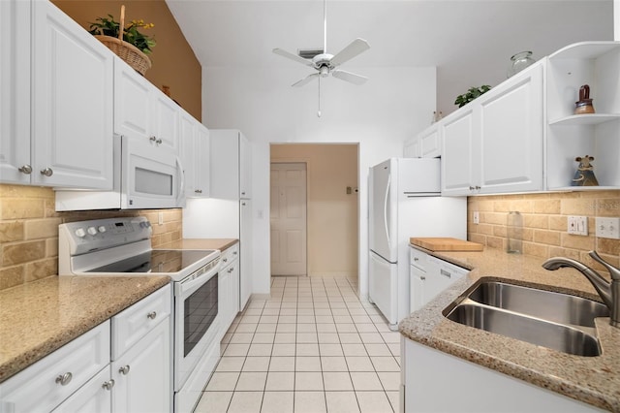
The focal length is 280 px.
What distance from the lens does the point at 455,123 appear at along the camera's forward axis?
2.49 meters

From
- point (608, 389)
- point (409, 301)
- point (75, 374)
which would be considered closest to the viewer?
point (608, 389)

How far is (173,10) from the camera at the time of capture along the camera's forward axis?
2674 mm

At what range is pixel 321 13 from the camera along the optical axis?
2625mm

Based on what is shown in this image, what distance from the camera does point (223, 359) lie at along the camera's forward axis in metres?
2.27

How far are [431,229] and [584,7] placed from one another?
2.26 m

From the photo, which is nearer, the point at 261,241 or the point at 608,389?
the point at 608,389

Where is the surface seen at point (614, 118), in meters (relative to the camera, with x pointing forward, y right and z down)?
(1.43, 1.57, -0.45)

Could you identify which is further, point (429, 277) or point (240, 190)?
point (240, 190)

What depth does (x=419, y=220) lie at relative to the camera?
110 inches

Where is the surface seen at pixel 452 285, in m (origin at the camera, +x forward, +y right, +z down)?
(1.39, 0.72, 0.40)

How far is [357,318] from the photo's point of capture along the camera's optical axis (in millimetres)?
3104

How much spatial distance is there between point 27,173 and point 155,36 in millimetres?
2048

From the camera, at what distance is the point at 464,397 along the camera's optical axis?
0.76 meters

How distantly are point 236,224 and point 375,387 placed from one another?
195 cm

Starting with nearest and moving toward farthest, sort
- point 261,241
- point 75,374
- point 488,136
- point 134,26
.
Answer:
point 75,374, point 134,26, point 488,136, point 261,241

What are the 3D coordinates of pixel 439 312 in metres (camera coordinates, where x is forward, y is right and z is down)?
(1.00, 0.47, 0.38)

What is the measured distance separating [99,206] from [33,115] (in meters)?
0.58

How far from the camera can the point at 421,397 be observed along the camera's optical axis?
856 millimetres

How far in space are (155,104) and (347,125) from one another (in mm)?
2406

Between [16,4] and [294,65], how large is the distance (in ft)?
9.79

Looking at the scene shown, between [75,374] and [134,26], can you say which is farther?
[134,26]

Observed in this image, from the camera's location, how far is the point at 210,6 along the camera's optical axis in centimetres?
259
